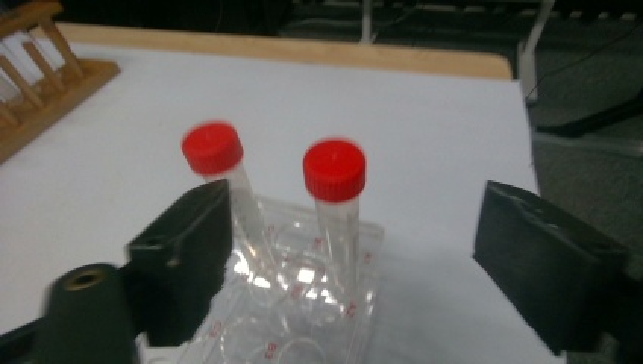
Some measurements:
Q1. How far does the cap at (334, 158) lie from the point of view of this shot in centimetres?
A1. 10.7

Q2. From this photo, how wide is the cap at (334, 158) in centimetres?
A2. 1.9

